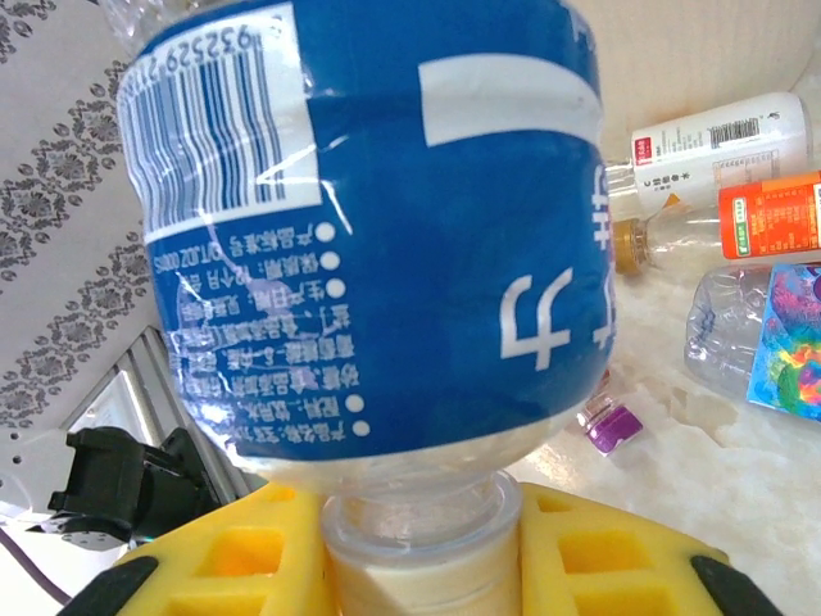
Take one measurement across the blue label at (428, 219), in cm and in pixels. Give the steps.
True size ≈ 5.8 cm
Edges: (148, 242), (607, 205)
Apparent size = √((607 - 148)² + (242 - 205)²) = 460 px
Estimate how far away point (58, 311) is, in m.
0.639
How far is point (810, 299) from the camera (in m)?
0.277
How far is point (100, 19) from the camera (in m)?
0.531
